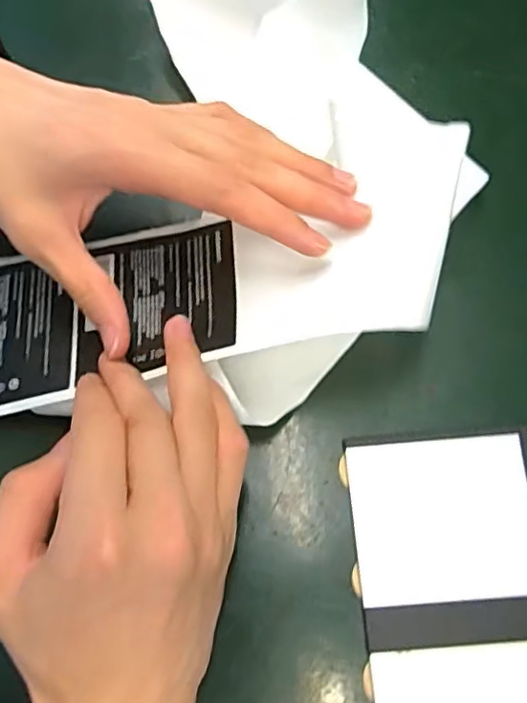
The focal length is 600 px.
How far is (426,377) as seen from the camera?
0.981ft

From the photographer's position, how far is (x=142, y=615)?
0.191 meters

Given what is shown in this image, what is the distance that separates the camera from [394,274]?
26.4 centimetres

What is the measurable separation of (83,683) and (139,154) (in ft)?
0.641

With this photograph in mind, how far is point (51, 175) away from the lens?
24.9 centimetres

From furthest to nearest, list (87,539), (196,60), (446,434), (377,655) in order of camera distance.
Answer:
(196,60) > (446,434) > (377,655) > (87,539)

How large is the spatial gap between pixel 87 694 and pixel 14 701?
0.197 ft

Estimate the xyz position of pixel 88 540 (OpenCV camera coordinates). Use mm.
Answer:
(-55, 60, 185)

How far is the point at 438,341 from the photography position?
0.307 m

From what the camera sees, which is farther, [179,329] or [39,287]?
[39,287]

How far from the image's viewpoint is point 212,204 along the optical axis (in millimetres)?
247

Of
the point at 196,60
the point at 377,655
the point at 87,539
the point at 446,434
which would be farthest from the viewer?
the point at 196,60

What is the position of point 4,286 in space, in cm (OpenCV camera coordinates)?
(-13.1, -3.1, 31.2)

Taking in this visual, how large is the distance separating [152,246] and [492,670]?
251mm

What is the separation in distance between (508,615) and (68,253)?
24.4 cm

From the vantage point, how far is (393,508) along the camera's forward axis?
10.79 inches

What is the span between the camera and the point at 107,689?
0.195 meters

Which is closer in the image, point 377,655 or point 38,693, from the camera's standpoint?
point 38,693

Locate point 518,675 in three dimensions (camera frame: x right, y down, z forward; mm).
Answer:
(110, 139, 241)

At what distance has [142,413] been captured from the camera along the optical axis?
0.222 metres

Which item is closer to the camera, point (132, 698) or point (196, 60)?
point (132, 698)

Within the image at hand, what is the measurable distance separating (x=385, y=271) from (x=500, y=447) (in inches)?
4.00

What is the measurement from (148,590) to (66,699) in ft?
0.186
